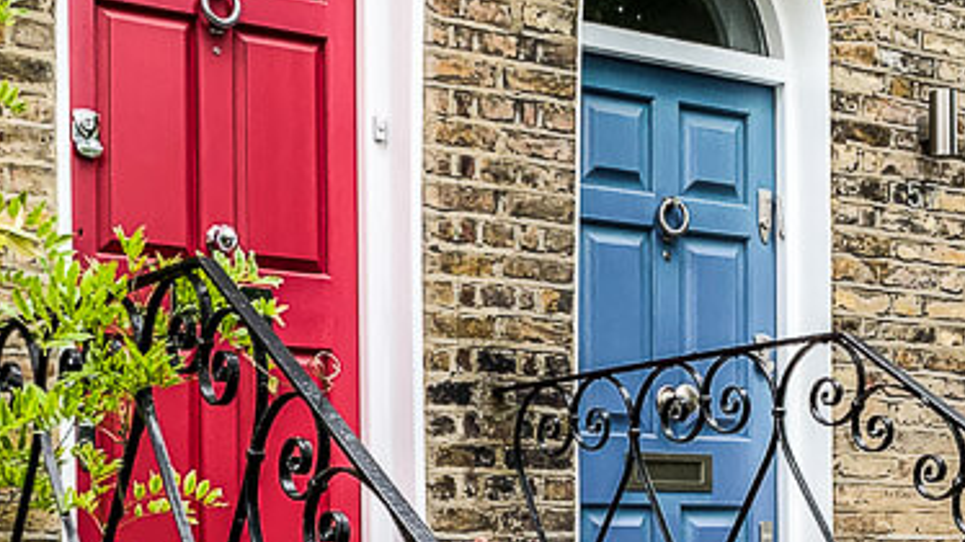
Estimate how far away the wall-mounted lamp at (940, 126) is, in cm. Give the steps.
Edge pixels: (940, 85), (940, 158)
True size ≈ 22.9 cm
Apparent size = 158 - 85 = 73 px
Focal length ≈ 1870 px
Depth = focal length * true size / apparent size = 1870 * 22.9 / 73 = 586.6 cm
